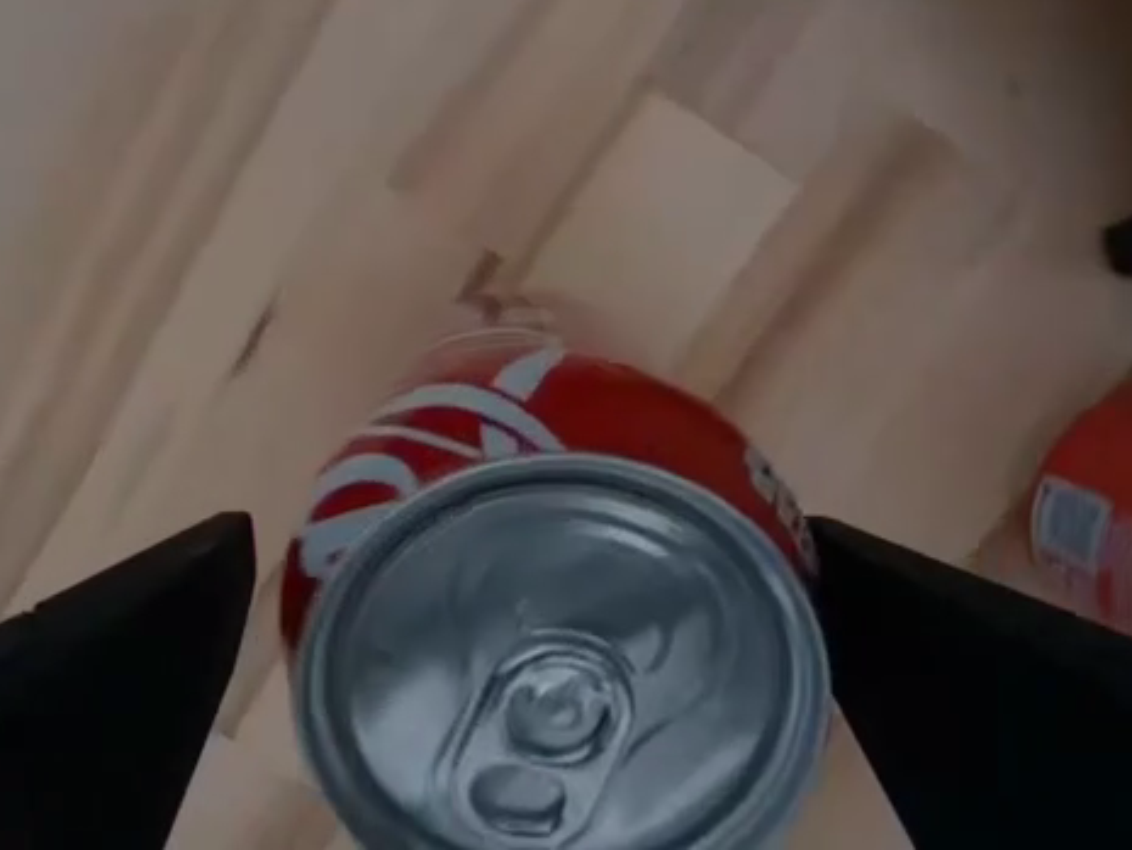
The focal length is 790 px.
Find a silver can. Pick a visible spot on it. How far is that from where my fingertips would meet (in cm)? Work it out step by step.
Where the fingertips would meet: at (530, 557), depth ≈ 11.0 cm
Silver can: at (563, 695), depth ≈ 8.3 cm
Forward = object depth − fingertip depth = 8.3 − 11.0 = -2.7 cm
Right of the fingertips ≈ 0.1 cm
Down from the fingertips ≈ 1.0 cm
Distance = √(forward² + right² + down²) = √((-2.7)² + 0.1² + 1.0²) = 2.9 cm
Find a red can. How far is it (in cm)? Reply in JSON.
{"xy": [505, 398], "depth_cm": 8.9}
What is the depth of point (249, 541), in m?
0.11
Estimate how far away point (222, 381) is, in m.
0.20
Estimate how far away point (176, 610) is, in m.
0.08
